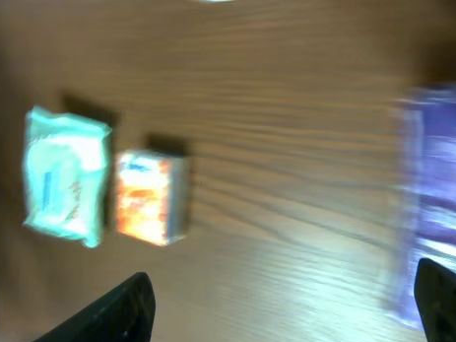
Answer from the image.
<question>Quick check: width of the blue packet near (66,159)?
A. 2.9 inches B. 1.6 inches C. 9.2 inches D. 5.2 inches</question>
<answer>A</answer>
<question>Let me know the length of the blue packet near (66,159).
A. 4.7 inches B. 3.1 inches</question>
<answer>A</answer>
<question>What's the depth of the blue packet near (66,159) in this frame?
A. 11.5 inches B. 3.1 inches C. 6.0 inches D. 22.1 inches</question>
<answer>A</answer>
